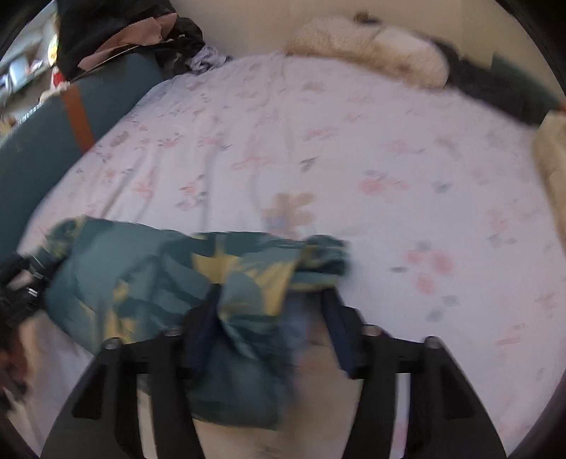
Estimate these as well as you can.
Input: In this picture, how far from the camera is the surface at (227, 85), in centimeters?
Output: 43.0cm
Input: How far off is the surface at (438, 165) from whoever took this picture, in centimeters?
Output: 17.4cm
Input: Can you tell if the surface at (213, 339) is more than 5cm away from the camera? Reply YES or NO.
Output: YES
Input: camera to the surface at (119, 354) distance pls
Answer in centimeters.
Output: 5.6cm
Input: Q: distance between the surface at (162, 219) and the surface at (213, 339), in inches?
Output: 5.7in
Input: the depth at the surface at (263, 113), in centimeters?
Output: 29.4cm
